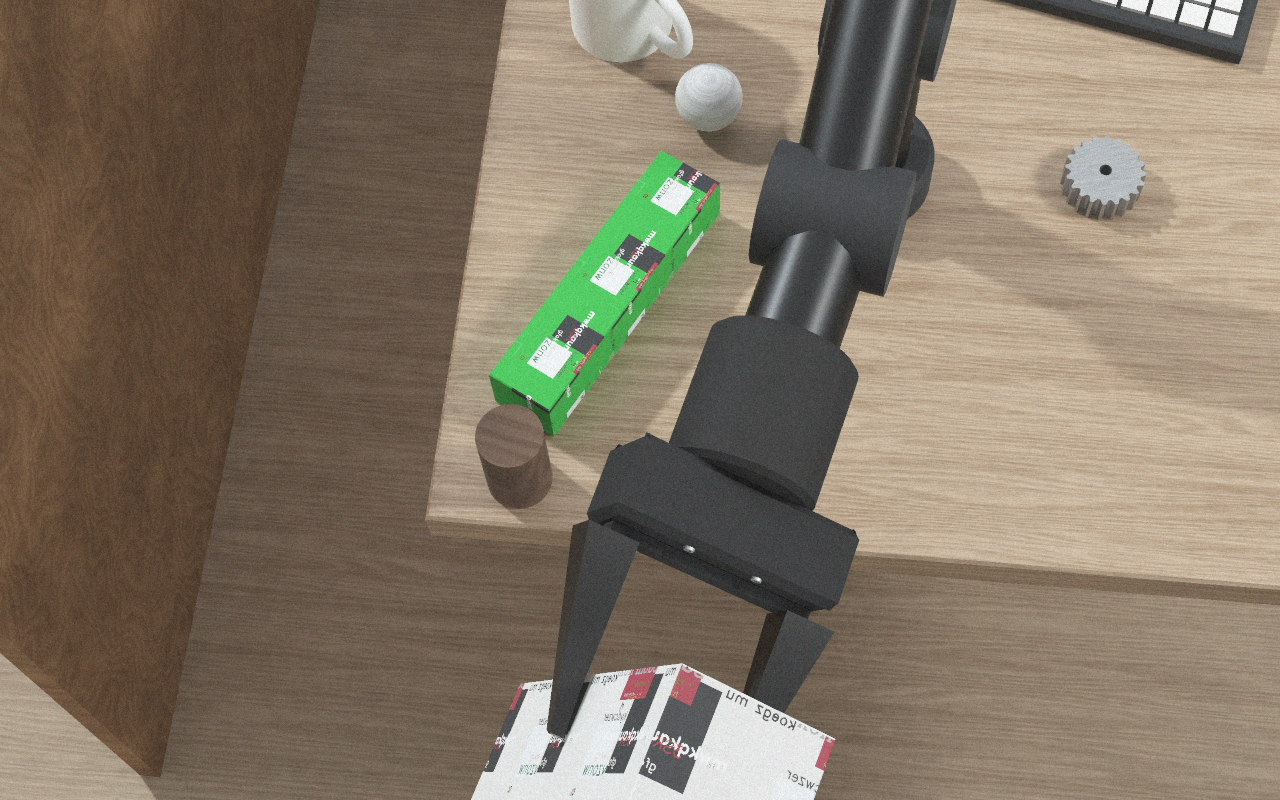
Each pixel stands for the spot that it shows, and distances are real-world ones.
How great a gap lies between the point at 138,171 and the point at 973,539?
0.856 metres

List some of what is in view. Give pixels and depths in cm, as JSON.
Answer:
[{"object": "cylinder", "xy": [514, 456], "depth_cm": 108.6}, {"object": "box", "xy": [607, 291], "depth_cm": 115.6}]

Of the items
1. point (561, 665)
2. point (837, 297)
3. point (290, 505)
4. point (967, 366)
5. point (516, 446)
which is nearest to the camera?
point (561, 665)

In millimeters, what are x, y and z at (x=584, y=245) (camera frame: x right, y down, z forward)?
(-35, -97, 1214)

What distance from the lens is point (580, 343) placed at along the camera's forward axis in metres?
1.143

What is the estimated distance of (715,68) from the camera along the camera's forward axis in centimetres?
121.7

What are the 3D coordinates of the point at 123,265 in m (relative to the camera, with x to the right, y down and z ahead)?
(-0.434, -0.113, 1.627)

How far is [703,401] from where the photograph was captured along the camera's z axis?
0.856m

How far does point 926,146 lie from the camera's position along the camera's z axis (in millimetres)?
1194

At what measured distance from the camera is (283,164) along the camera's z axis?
6.896ft

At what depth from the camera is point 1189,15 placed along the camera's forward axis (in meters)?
1.248

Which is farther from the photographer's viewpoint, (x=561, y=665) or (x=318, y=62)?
(x=318, y=62)

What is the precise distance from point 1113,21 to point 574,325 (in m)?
0.414

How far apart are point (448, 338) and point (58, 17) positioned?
0.655 m

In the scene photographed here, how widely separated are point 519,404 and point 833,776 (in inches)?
31.14

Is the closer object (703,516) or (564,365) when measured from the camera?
(703,516)

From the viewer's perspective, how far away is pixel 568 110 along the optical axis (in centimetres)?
125.6

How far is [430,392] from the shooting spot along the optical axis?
6.532ft
